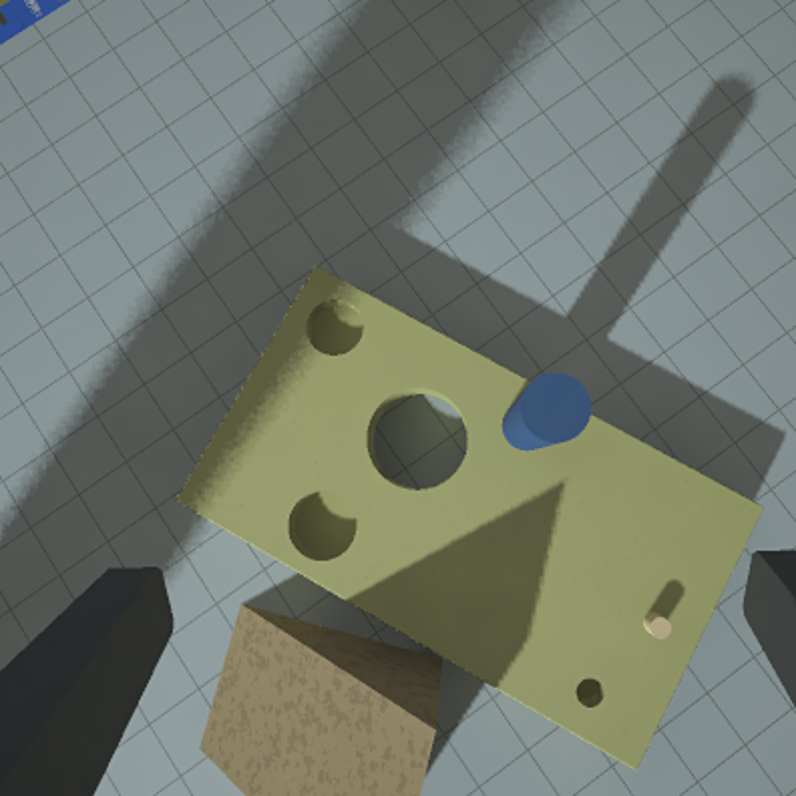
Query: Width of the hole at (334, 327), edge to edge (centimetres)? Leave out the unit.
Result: 2.1
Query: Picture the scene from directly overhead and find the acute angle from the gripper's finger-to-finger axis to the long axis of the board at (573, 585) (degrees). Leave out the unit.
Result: 31
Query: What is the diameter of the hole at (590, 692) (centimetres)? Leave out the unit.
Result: 0.9
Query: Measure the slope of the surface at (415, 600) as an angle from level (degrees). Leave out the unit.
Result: 0
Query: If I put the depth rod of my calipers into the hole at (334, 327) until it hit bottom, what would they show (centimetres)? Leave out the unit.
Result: 0.9
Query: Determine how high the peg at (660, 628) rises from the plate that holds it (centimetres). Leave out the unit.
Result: 0.8
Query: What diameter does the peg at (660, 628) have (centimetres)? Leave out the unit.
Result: 0.7
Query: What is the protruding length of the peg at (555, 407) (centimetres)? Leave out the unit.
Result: 6.9
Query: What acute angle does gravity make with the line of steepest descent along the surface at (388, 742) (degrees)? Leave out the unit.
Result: 50
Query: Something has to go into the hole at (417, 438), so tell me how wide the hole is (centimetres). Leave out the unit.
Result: 3.7
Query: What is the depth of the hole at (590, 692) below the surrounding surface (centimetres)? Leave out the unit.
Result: 0.9
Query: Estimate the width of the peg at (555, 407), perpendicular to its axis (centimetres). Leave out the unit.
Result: 1.8
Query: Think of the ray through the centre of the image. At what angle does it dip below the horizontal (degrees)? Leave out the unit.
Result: 82
